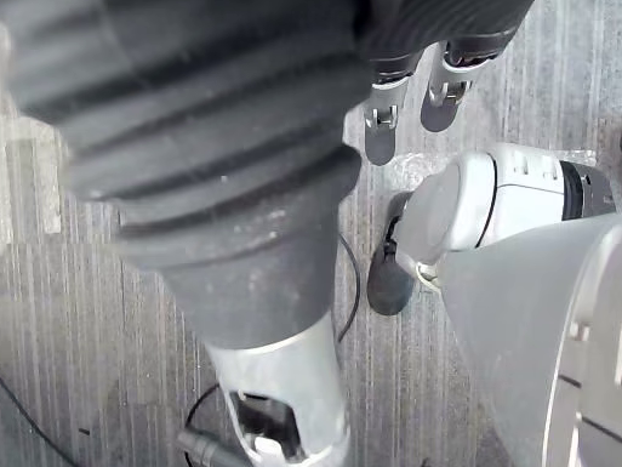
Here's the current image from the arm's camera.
[request] Please verify whether the lens is less than 10 centimeters from point (445, 258).
[reply] no
[request] What is the depth separation between point (353, 85) and point (29, 379), the farther of the two? A rough figure will do.
[reply] 62 centimeters
[request] Which one is farther, camera-wise: point (201, 396) or point (608, 414)?
[reply] point (201, 396)
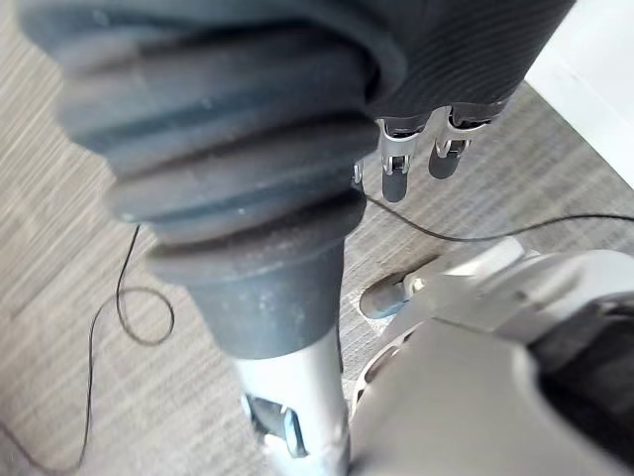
[request] Please verify whether the lens is less than 1.7 centimeters from point (26, 19).
[reply] no
[request] Which one is farther, camera-wise: point (551, 416) or point (62, 185)?
[reply] point (62, 185)
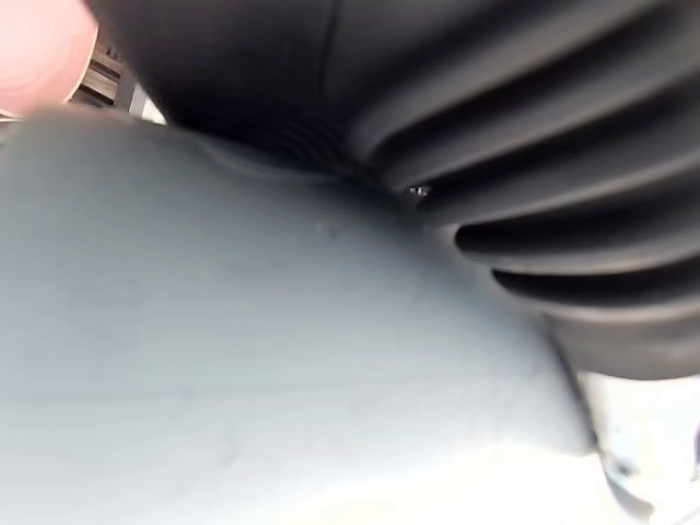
[request] Please verify whether the lens is less than 4 centimeters from point (317, 190).
[reply] no
